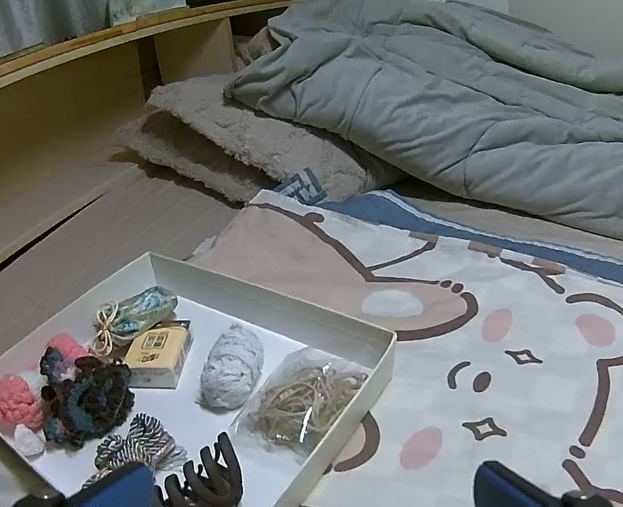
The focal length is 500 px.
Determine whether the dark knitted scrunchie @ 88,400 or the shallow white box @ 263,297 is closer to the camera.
dark knitted scrunchie
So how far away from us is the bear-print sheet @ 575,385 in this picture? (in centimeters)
39.5
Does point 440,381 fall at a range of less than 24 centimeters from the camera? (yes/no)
No
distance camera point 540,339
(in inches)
17.7
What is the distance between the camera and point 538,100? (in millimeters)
786
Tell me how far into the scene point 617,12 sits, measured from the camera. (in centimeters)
90.3
